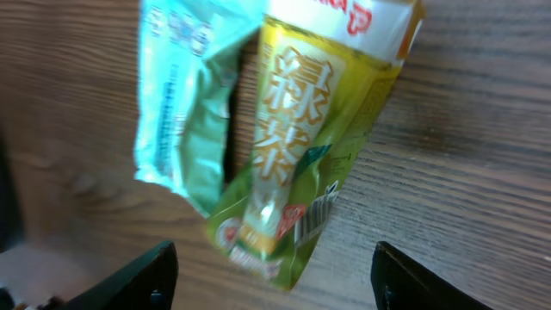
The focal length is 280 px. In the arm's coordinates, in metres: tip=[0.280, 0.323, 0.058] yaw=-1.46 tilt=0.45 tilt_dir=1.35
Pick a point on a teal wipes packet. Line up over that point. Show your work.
Teal wipes packet: pixel (195, 31)
Going straight down, the gripper lands at: (294, 227)
Gap right in the image ≈ -0.056 m
Gap up in the image ≈ 0.078 m
Image right, in the arm's axes = (cos(yaw), sin(yaw)) = (cos(-1.46), sin(-1.46)) = (0.111, -0.994)
Image up, in the arm's axes = (-sin(yaw), cos(yaw)) = (0.994, 0.111)
Move = gap right · image right + gap up · image up = -0.056 · (0.111, -0.994) + 0.078 · (0.994, 0.111) = (0.071, 0.064) m
Goal = tip + move = (0.280, 0.323) + (0.071, 0.064) = (0.351, 0.387) m
Length of the move = √(0.071² + 0.064²) = 0.096 m
Lined up already (within 0.02 m)? 0.096 ≥ 0.02, so no
